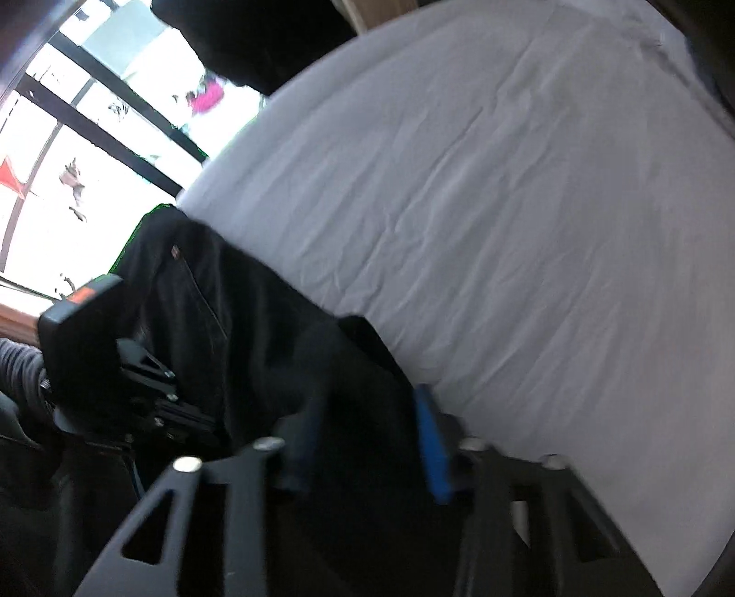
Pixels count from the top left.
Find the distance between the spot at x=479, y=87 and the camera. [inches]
8.3 in

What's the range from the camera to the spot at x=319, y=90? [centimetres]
28.6 cm

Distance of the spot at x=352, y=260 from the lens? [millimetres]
203 mm

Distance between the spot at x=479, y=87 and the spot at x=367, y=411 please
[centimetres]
33.0 cm

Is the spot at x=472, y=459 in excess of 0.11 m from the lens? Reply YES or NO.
NO

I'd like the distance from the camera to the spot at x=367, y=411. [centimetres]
15.1 cm

